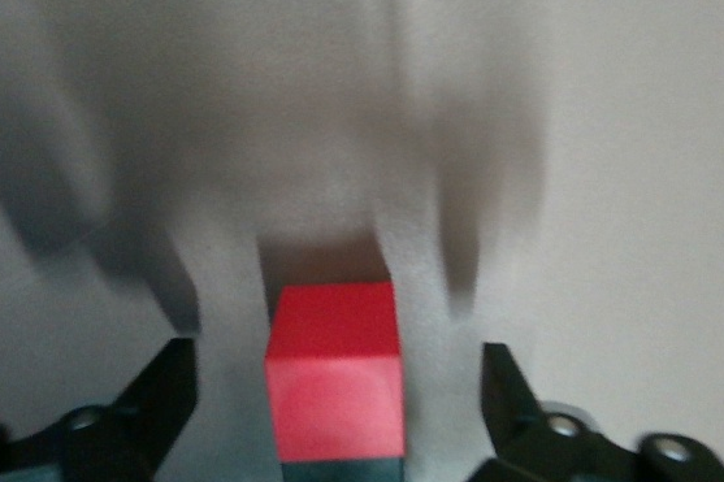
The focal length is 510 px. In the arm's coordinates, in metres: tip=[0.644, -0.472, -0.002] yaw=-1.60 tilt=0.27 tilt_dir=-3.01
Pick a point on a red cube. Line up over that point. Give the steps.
Red cube: at (332, 360)
Going straight down, the gripper lands at: (337, 375)
Gap right in the image ≈ 0.001 m
Gap up in the image ≈ 0.033 m
Image right, in the arm's axes = (cos(yaw), sin(yaw)) = (cos(-1.60), sin(-1.60)) = (-0.029, -1.000)
Image up, in the arm's axes = (-sin(yaw), cos(yaw)) = (1.000, -0.029)
Move = gap right · image right + gap up · image up = 0.001 · (-0.029, -1.000) + 0.033 · (1.000, -0.029) = (0.033, -0.002) m
Goal = tip + move = (0.644, -0.472) + (0.033, -0.002) = (0.677, -0.474) m
Length of the move = √(0.033² + (-0.002)²) = 0.033 m
Lined up already (within 0.02 m)? 0.033 ≥ 0.02, so no
